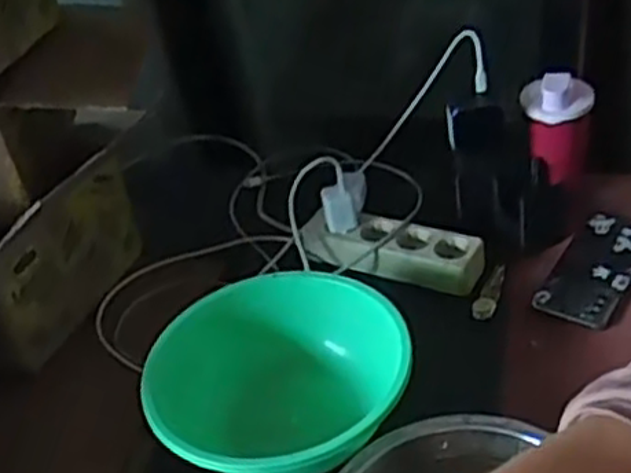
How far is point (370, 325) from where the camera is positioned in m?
0.789

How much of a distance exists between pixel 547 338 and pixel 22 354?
0.514 meters

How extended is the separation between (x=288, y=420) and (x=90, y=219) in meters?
0.327

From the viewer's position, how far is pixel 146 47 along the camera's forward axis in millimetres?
1097

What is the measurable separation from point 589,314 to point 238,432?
0.369 m

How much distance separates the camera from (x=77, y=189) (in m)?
0.935

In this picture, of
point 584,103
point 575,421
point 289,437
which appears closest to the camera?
point 575,421

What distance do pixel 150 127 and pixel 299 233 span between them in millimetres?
279

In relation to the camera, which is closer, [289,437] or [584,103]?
[289,437]

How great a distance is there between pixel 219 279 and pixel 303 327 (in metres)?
0.178

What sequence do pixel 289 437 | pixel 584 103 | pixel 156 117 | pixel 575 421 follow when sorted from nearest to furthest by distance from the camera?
pixel 575 421
pixel 289 437
pixel 584 103
pixel 156 117

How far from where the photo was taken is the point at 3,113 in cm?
82.8

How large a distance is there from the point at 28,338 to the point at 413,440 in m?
0.405

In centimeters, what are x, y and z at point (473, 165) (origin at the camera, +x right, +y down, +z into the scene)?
(17.1, -7.4, 93.1)

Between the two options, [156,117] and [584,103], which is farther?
[156,117]

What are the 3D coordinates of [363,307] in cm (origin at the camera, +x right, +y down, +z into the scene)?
(4.5, 6.7, 79.8)

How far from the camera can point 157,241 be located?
1.193m

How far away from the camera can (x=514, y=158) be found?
92.6 centimetres

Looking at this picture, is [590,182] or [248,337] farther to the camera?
[590,182]

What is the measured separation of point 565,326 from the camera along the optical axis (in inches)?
33.14

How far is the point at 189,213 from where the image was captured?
1191mm

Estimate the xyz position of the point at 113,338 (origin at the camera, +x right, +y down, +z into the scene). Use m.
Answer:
(-0.216, 0.112, 0.931)

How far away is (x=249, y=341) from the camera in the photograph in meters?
0.822
